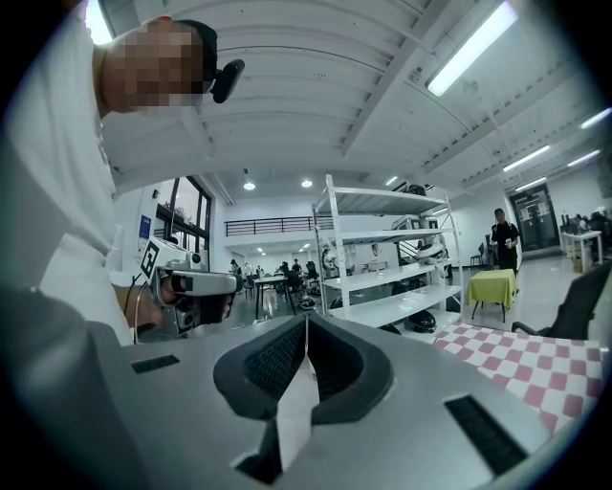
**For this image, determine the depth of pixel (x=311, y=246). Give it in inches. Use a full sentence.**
The range from the camera to pixel (x=311, y=246) is 292.7in.

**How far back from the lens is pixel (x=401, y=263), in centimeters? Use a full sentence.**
The z-distance from the camera to pixel (x=401, y=263) is 417.5cm.

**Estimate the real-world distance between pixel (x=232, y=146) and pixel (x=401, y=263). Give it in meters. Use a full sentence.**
The estimated distance from pixel (x=401, y=263) to pixel (x=232, y=146) is 5.167m.

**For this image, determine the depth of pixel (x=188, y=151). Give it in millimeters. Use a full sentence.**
From the lens, pixel (x=188, y=151) is about 1493mm away.

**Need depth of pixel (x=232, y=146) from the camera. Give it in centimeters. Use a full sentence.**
Measured from the camera, pixel (x=232, y=146) is 166.5cm away.

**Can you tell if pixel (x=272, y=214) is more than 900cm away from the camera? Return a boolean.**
False

